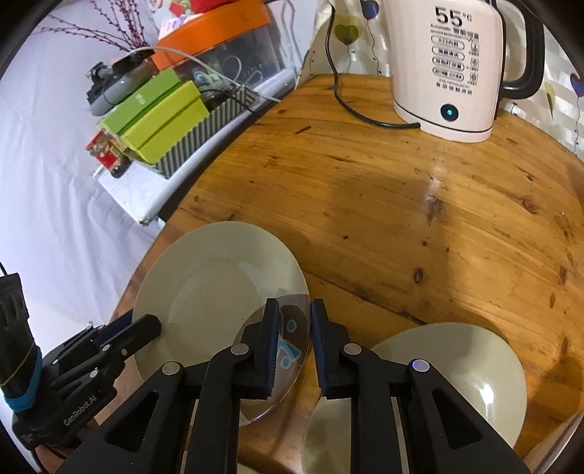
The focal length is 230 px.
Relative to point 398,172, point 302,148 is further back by 5.3 cm.
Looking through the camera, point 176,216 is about 25.3 cm away.
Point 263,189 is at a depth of 22.3 cm.
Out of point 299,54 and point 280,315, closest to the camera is point 280,315.
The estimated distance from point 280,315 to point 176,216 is 20.2 cm.
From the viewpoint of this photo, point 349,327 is 13.9 cm away.
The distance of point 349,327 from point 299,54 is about 57.2 cm.
